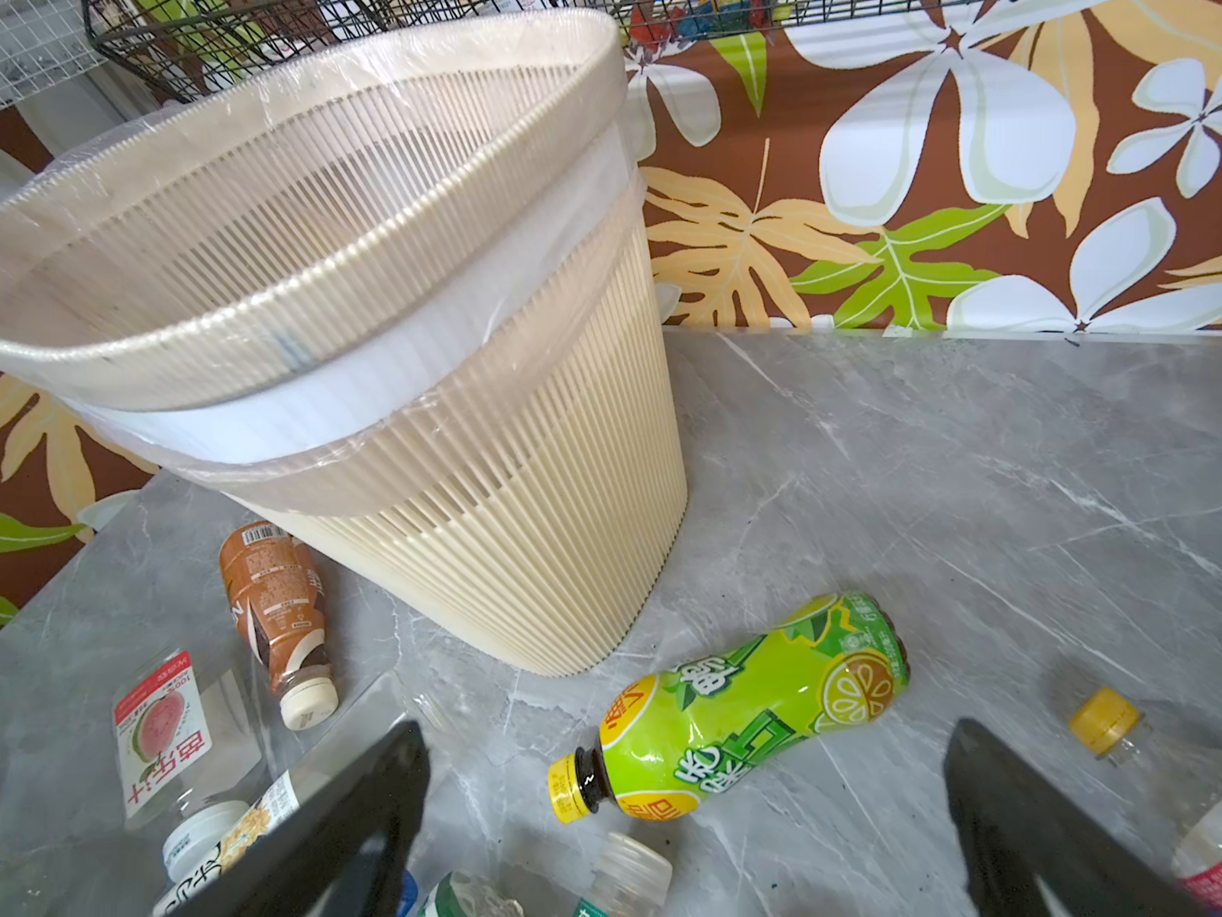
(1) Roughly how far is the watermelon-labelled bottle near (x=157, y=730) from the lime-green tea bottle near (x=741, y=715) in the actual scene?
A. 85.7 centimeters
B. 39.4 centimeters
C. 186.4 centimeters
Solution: B
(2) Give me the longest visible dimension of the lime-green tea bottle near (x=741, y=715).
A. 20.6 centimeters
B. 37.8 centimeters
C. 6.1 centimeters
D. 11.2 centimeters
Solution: A
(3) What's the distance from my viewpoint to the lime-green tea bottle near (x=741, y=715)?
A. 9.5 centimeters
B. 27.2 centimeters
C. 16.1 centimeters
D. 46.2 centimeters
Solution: B
